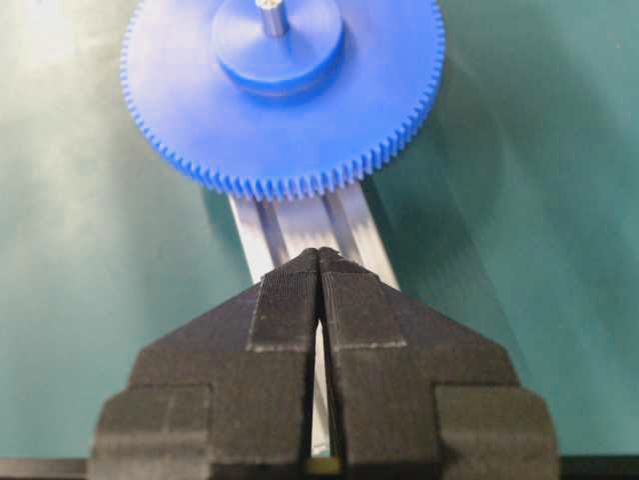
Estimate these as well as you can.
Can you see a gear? Yes
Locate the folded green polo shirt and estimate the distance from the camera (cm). Not visible
